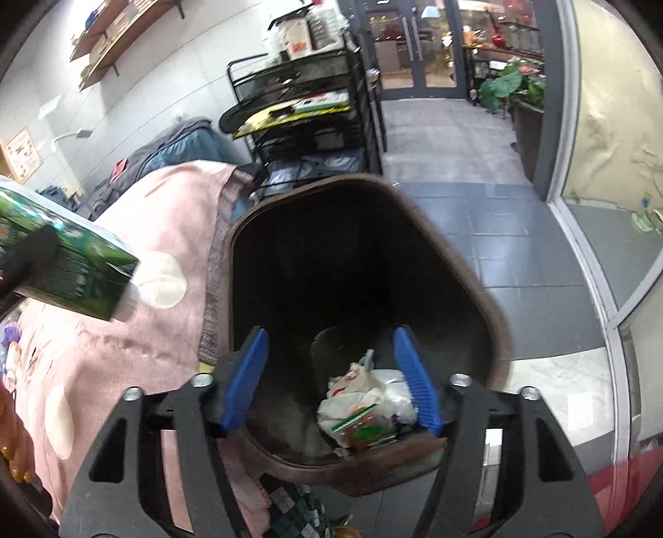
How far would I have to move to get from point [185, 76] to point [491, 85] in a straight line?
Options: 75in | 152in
75in
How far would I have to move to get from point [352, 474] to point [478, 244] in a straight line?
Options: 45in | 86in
45in
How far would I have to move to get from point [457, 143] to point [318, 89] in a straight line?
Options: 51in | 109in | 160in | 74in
74in
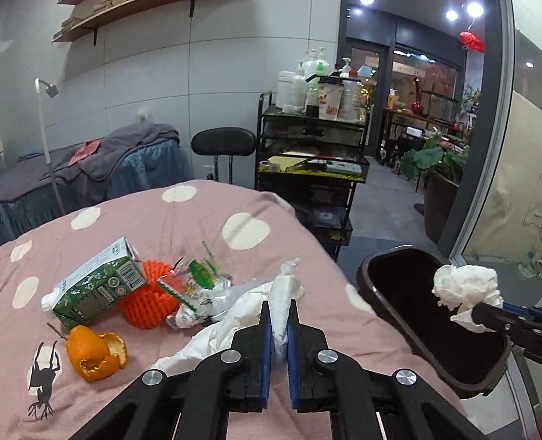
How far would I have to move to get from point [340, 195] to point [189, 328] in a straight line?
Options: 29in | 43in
29in
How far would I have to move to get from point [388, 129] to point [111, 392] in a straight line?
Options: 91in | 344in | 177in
177in
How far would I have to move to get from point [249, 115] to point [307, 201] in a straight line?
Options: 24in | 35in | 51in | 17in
24in
